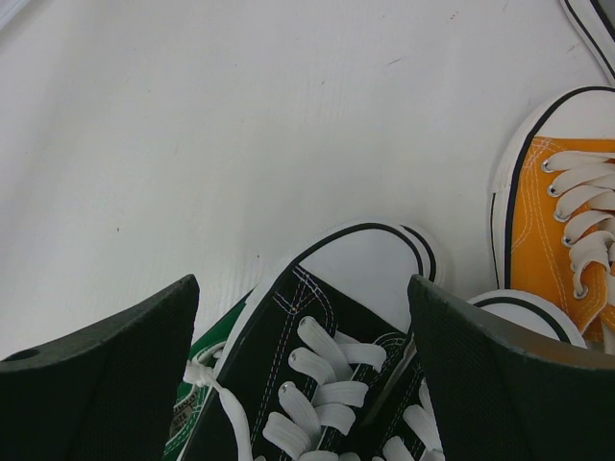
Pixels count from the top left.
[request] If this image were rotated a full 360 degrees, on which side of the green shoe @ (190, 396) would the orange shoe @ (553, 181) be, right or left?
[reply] Right.
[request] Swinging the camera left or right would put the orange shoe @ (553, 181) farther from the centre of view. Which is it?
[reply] Left.
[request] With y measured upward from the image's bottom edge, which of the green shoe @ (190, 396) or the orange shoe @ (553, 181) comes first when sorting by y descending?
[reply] The orange shoe.
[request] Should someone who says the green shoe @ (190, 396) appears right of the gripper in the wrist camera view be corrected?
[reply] Yes.
